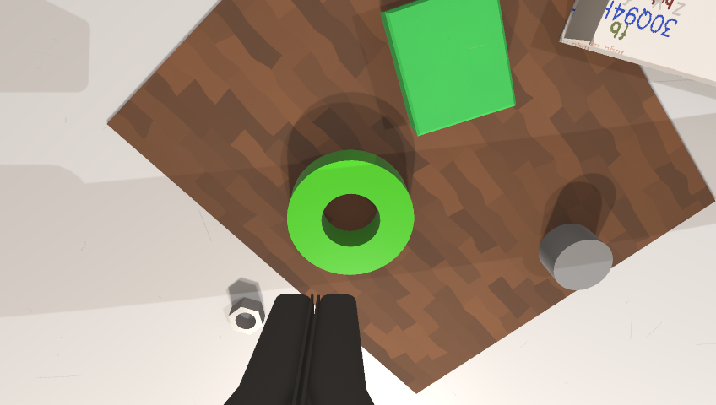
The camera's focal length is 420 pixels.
* **the block located at x=449, y=61 / the cylinder located at x=575, y=256 distance:** 13.6 centimeters
* **lens-to-block located at x=449, y=61 distance:** 19.2 centimeters
* **closer to camera (the cylinder located at x=575, y=256 vs the surface at x=78, y=390):** the cylinder located at x=575, y=256
* **the surface at x=35, y=253 distance from viewpoint:** 25.4 centimeters
* **lens-to-surface at x=56, y=225 distance:** 24.7 centimeters
